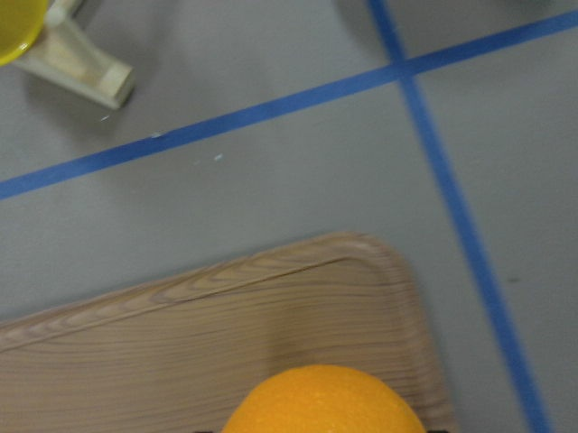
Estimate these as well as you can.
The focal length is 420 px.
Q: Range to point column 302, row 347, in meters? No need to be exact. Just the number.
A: 0.19
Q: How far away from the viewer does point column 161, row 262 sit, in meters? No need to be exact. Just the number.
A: 0.21
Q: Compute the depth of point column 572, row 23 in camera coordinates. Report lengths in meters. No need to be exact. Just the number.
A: 0.23
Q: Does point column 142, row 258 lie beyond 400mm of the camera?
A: No.
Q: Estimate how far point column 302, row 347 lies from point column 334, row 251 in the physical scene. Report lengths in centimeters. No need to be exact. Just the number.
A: 5
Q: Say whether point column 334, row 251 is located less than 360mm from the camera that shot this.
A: Yes.
